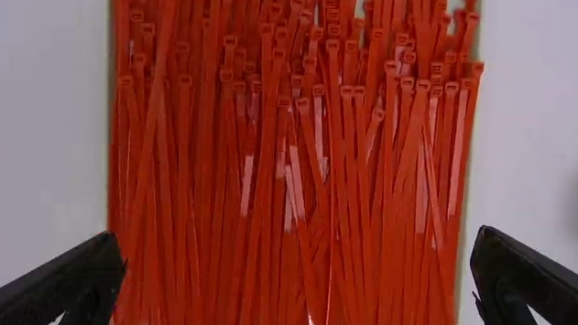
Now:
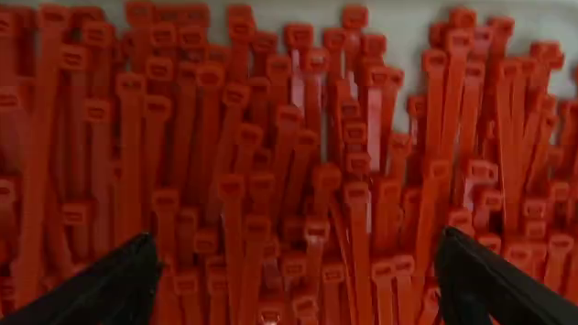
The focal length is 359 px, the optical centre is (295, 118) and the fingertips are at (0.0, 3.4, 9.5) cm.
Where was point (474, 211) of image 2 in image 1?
[401, 66]
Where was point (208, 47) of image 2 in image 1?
out of view
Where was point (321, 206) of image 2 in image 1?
[313, 49]
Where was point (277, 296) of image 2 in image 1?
[288, 93]
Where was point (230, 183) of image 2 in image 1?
[266, 28]
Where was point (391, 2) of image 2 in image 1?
out of view
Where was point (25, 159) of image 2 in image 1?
[162, 13]
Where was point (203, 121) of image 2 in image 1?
[252, 0]
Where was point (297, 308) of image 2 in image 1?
[298, 104]
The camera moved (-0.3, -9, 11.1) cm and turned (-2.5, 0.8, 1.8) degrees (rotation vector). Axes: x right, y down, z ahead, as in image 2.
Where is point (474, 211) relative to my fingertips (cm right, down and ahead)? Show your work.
In image 1: (401, 66)
Lens distortion: small
Without the rotation = (401, 66) rotated by (2.5, -0.8, -1.8) degrees = (394, 47)
Shift in y = 47 - 211 = -164 px
Pixels from centre = 47 - 118 = -71 px
Depth = (focal length · move down - pixels from centre · move ahead) / shift = (359 · (-9) - (-71) · 11.1) / (-164) = (-3231 - (-788.1)) / (-164) = -2442.9 / (-164) = 14.9 cm
Right of the camera = (x - centre x) · depth / focal length = (474 - 295) · 14.9 / 359 = 7.4 cm
Down from the camera = (y - centre y) · depth / focal length = (211 - 118) · 14.9 / 359 = 3.9 cm
Offset = (right, down, depth) - fingertips = (7.4, 3.9, 14.9) - (0.0, 3.4, 9.5) = (7.4, 0.5, 5.4) cm
Between the fingers? no
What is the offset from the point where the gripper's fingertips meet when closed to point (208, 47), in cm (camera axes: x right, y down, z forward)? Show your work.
In image 1: out of view, so can't triangulate
Depth ≈ 12.5 cm
Right of the camera = (x - centre x) · depth / focal length = (208 - 295) · 12.5 / 359 = -3.0 cm
Down from the camera = (y - centre y) · depth / focal length = (47 - 118) · 12.5 / 359 = -2.5 cm
Offset = (right, down, depth) - fingertips = (-3.0, -2.5, 12.5) - (0.0, 3.4, 9.5) = (-3.0, -5.9, 3.0) cm
Between the fingers? no
